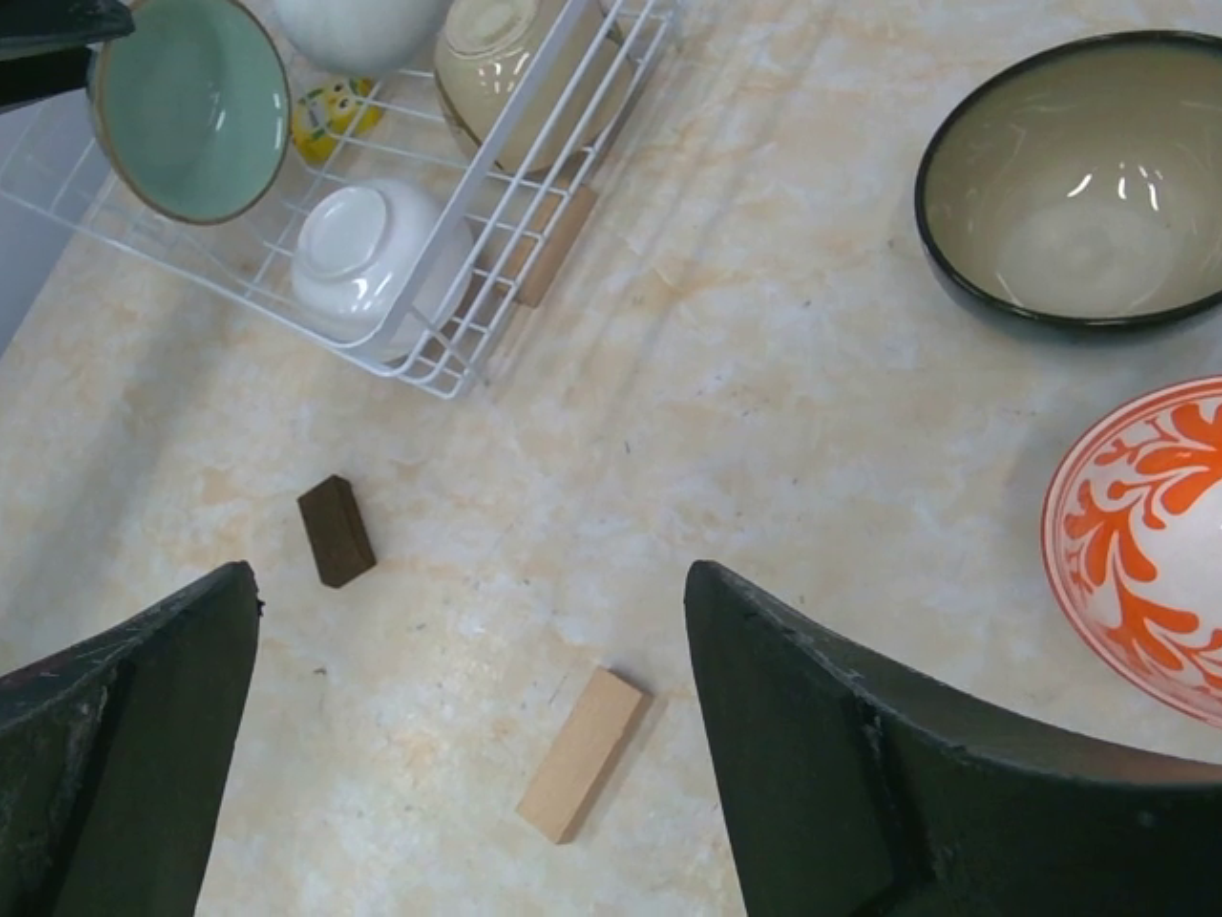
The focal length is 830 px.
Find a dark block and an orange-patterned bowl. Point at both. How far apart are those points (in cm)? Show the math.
Dark block: pixel (342, 554), depth ≈ 46.2 cm
Orange-patterned bowl: pixel (1175, 488), depth ≈ 28.7 cm
Difference in the image plane ≈ 32.7 cm
Depth difference = 46.2 - 28.7 = 17.5 cm
Total distance = √(difference in the image plane² + depth difference²) = √(32.7² + 17.5²) = 37.1 cm
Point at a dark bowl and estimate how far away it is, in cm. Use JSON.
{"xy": [1108, 186], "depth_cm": 33.1}
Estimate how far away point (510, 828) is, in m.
0.382
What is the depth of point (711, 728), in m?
0.134
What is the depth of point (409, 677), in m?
0.432
